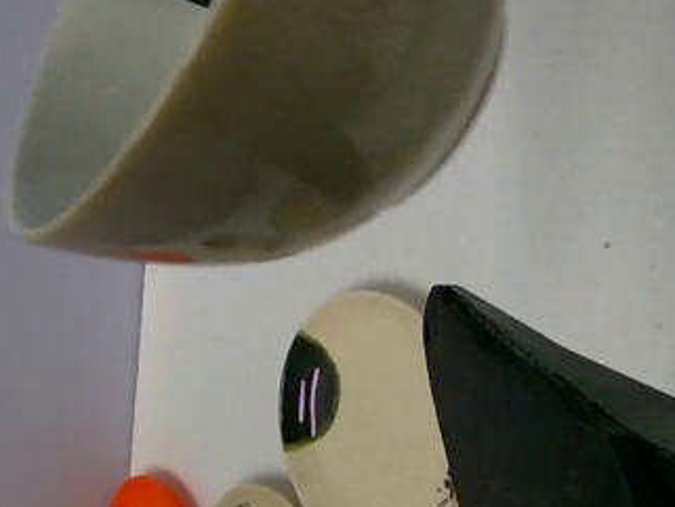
Along the tool axis, the cream plate at (x=362, y=444) sits beyond the tool tip by 4.6 in.
The distance from the fingertips to the bowl at (x=240, y=129) is 1.9 in.
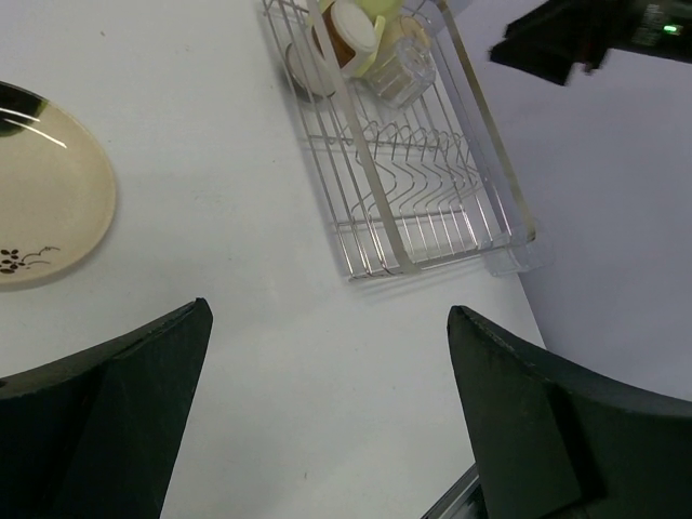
Along the tool axis, the cream plate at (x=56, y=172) sits beyond the tool tip by 6.9 in.
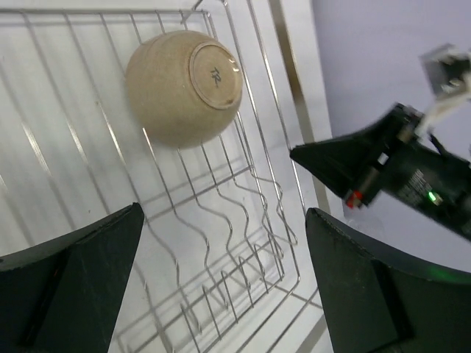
Along the tool axis, the bowl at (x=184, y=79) sits beyond the tool tip by 4.7 in.
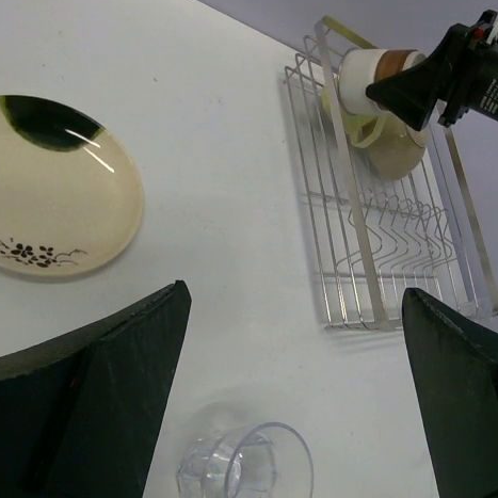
Along the tool axis, the cream plate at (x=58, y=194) sits beyond the tool tip by 6.6 in.
